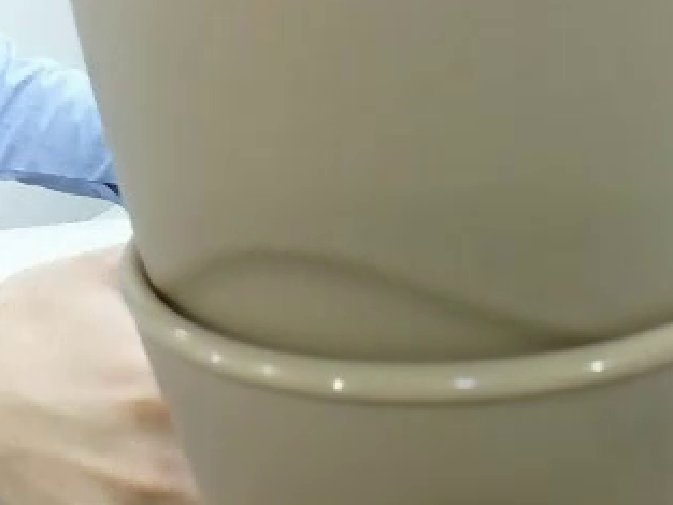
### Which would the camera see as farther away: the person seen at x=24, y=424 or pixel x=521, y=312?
The person seen at x=24, y=424.

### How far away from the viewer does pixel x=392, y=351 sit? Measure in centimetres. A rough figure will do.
7 cm.

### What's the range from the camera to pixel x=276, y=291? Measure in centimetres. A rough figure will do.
7 cm.

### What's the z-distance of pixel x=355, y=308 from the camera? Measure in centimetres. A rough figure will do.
7 cm.

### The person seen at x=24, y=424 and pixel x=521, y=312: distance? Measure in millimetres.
207 mm.

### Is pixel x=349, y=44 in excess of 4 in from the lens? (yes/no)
No.

